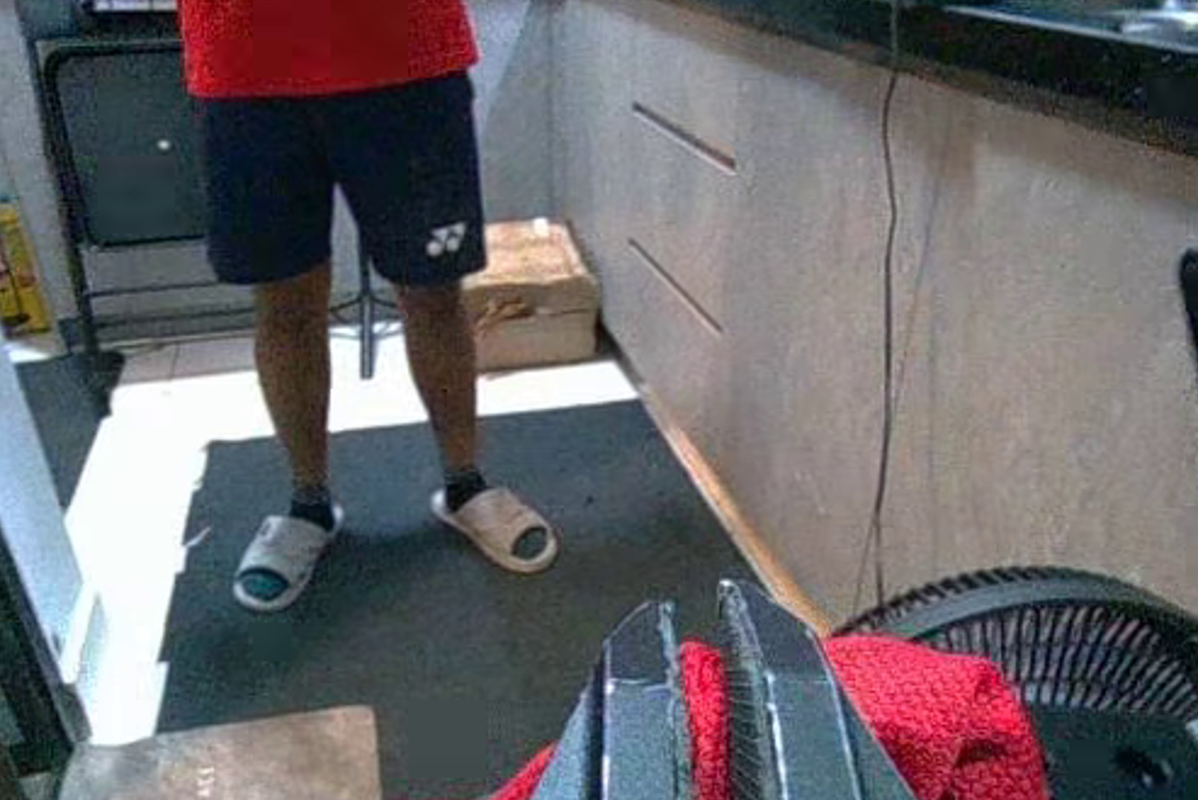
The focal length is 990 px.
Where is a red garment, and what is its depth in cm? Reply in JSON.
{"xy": [297, 8], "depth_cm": 103.5}
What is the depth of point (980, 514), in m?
0.92
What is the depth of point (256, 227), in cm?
115.0
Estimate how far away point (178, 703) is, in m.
1.15
